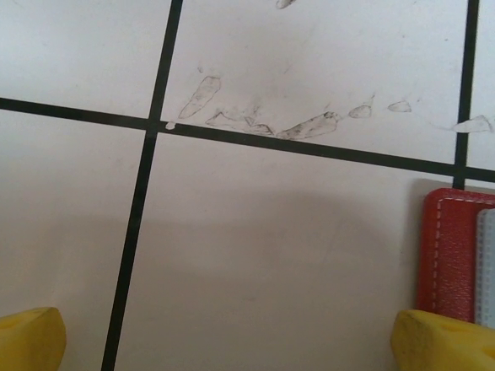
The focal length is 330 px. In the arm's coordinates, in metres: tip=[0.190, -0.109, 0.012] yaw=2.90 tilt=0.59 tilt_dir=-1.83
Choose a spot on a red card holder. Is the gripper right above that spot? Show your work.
Red card holder: pixel (450, 210)
Going straight down, the gripper lands at: (228, 319)
Gap right in the image ≈ 0.067 m
Gap up in the image ≈ 0.033 m
Image right, in the arm's axes = (cos(yaw), sin(yaw)) = (cos(2.90), sin(2.90)) = (-0.971, 0.239)
Image up, in the arm's axes = (-sin(yaw), cos(yaw)) = (-0.239, -0.971)
Move = gap right × image right + gap up × image up = 0.067 × (-0.971, 0.239) + 0.033 × (-0.239, -0.971) = (-0.073, -0.016) m
New position = tip + move = (0.190, -0.109) + (-0.073, -0.016) = (0.117, -0.125) m
Distance to move = √((-0.073)² + (-0.016)²) = 0.075 m
Lined up (within 0.02 m)? 0.075 ≥ 0.02, so no
